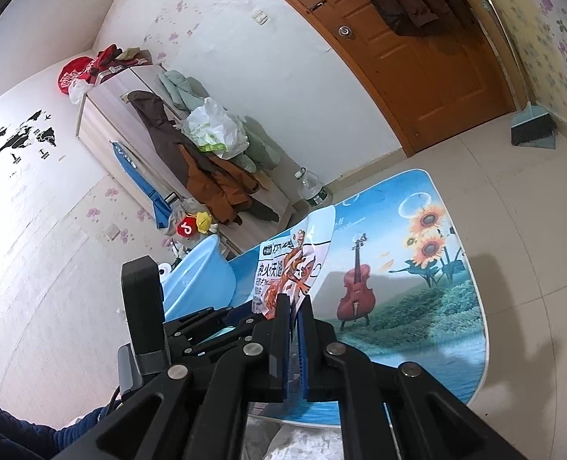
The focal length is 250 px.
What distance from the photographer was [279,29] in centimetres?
111.9

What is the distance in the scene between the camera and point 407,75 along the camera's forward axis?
1087 mm

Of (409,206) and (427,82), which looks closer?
(409,206)

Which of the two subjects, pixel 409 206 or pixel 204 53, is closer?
pixel 409 206

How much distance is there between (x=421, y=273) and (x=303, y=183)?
161.0cm

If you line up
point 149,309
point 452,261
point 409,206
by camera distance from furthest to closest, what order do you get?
point 409,206 → point 452,261 → point 149,309

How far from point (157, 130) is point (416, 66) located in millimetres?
1536

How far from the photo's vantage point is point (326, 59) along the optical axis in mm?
1197

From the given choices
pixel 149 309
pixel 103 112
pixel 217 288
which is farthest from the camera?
pixel 103 112

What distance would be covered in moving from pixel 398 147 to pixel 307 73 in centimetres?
77.2

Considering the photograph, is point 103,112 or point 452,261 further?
point 103,112

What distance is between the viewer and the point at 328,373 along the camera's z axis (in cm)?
7.0

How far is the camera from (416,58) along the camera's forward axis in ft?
3.250

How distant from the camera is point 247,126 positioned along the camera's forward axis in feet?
5.503

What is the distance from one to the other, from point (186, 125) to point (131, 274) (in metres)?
1.429

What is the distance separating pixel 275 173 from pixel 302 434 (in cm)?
182.3

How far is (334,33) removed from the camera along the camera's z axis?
1055 mm

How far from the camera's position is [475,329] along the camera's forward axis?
13.0 centimetres

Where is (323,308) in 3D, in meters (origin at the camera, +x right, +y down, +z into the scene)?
(0.047, 0.093, 0.275)

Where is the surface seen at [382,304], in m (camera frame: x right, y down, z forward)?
(0.098, 0.074, 0.218)

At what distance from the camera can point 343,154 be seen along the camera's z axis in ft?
5.345

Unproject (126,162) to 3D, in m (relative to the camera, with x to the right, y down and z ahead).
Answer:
(-0.906, -0.395, 1.152)

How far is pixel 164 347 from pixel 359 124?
1.619m
